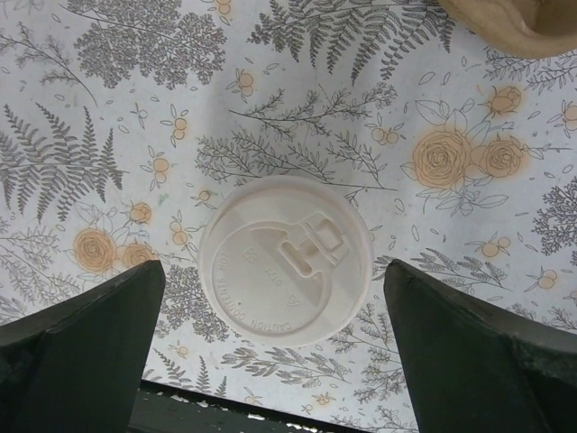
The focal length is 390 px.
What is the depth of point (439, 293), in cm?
10.9
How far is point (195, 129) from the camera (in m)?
0.303
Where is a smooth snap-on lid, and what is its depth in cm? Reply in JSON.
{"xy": [285, 248], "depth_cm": 18.9}
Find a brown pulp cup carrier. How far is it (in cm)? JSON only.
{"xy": [534, 29], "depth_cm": 21.4}
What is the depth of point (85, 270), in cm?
34.2
